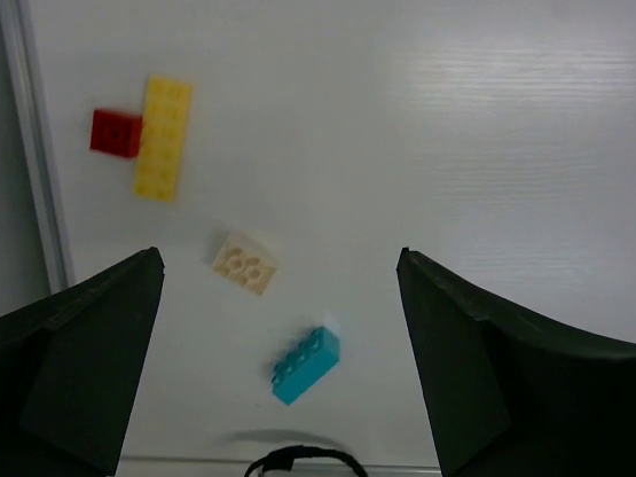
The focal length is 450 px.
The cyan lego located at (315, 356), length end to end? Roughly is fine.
69 millimetres
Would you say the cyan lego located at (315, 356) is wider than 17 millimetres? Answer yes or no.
yes
